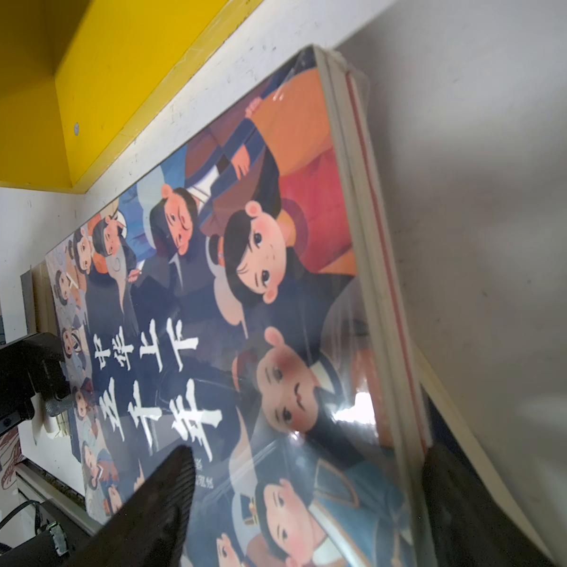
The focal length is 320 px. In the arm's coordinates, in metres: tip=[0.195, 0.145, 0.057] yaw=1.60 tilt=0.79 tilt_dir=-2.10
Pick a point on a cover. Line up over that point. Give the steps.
Cover: at (208, 290)
Spot straight below the gripper: (309, 456)
Offset right in the image ≈ -0.046 m
Offset up in the image ≈ 0.044 m
Image right, in the arm's axes = (cos(yaw), sin(yaw)) = (cos(1.60), sin(1.60)) = (-0.029, 1.000)
Image up, in the arm's axes = (-sin(yaw), cos(yaw)) = (-1.000, -0.029)
Move = offset right · image right + offset up · image up = -0.046 · (-0.029, 1.000) + 0.044 · (-1.000, -0.029) = (-0.043, -0.047) m
Goal = tip + move = (0.195, 0.145) + (-0.043, -0.047) = (0.152, 0.098) m
Length of the move = √((-0.043)² + (-0.047)²) = 0.064 m
Lined up before moving (within 0.02 m)? 0.064 ≥ 0.02, so no
